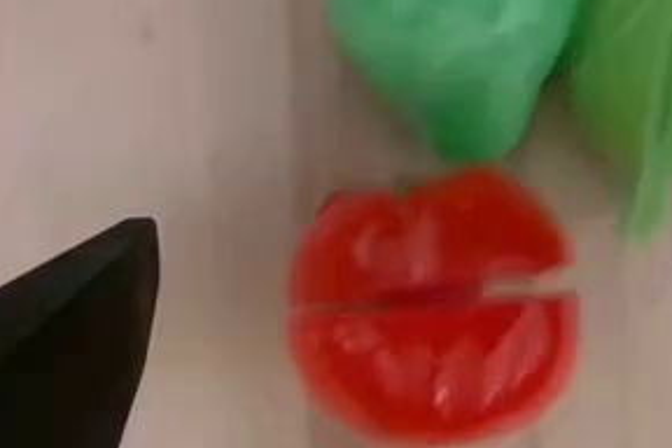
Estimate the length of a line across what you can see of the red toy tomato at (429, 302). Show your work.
True span ≈ 4.3 cm
Endpoints: (408, 193), (456, 441)
Apparent span = sqrt((456 - 408)^2 + (441 - 193)^2) = 253 px
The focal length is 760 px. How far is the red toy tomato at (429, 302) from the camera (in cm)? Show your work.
Distance from the camera = focal length * true span / apparent span = 760 * 4.3 / 253 = 12.9 cm
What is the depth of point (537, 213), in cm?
13.5
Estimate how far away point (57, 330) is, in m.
0.074
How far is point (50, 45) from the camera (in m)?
0.173
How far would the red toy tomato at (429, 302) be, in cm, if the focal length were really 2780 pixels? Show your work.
Distance from the camera = focal length * true span / apparent span = 2780 * 4.3 / 253 = 47.2 cm
